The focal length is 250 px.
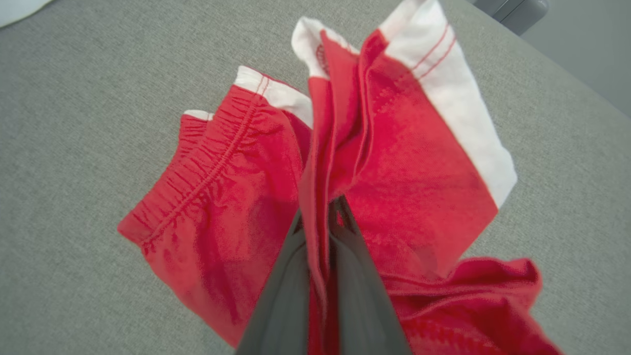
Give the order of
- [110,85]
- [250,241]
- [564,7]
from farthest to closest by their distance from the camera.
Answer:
[564,7] > [110,85] > [250,241]

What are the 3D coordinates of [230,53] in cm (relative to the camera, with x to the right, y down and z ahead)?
(-6.2, -9.2, 18.4)

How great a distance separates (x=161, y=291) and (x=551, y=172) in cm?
30.6

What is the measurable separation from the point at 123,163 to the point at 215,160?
71 mm

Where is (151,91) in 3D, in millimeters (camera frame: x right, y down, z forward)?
(-116, -61, 175)

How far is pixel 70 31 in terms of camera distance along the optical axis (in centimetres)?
17.6

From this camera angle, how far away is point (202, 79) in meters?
0.179

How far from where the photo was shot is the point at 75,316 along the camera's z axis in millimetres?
160

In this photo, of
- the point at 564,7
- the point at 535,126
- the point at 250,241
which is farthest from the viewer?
the point at 564,7

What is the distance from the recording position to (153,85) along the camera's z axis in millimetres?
176

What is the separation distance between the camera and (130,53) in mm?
177

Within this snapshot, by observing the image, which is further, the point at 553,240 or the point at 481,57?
the point at 481,57

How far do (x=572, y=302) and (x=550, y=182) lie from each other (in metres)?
0.094

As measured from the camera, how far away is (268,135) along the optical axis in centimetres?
15.4

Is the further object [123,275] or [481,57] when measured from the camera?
[481,57]

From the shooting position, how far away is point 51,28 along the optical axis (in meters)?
0.175

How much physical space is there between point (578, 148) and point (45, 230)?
0.418 meters

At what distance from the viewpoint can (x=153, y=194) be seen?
0.501ft

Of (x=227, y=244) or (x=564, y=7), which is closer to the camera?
(x=227, y=244)

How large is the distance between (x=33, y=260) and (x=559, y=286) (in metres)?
0.380

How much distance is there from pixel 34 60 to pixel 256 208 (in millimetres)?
204

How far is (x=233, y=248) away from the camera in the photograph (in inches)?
5.81

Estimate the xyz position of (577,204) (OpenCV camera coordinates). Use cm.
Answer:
(21.4, 2.2, 19.9)
